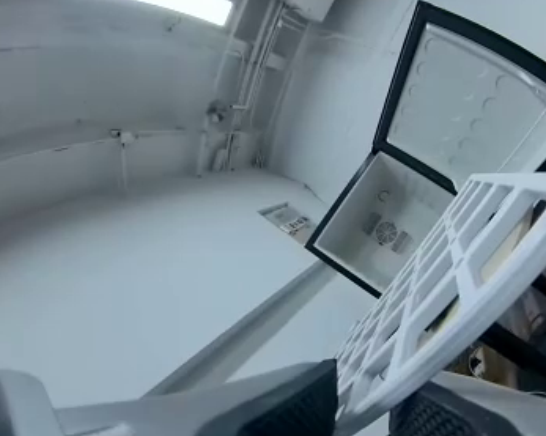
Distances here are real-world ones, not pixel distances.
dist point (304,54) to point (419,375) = 280cm
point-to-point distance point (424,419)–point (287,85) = 283cm
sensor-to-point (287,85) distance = 247cm
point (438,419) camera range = 5cm
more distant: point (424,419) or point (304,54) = point (304,54)
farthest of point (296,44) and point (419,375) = point (296,44)
